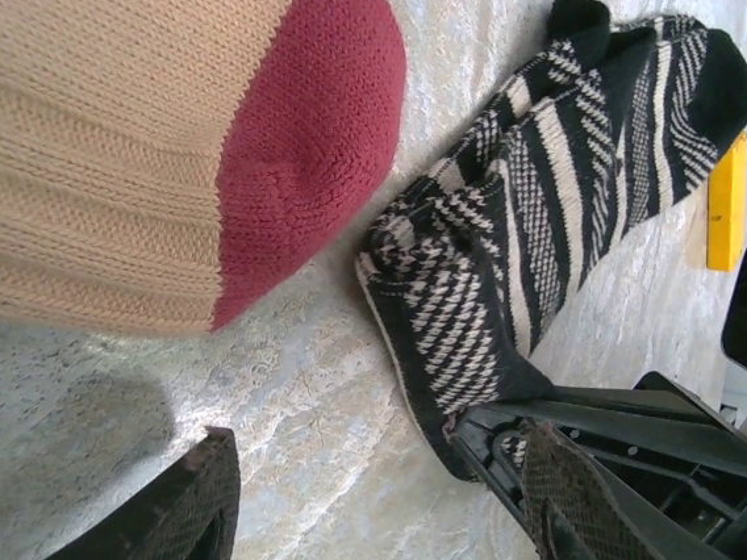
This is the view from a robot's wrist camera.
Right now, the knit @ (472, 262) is 5.1 centimetres from the gripper tips.
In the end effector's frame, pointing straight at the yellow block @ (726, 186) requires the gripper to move down.
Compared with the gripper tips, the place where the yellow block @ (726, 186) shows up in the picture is higher.
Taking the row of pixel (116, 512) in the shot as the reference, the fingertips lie above it.
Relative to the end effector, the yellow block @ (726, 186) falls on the right.
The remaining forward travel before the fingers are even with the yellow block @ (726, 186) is 25.5 centimetres.
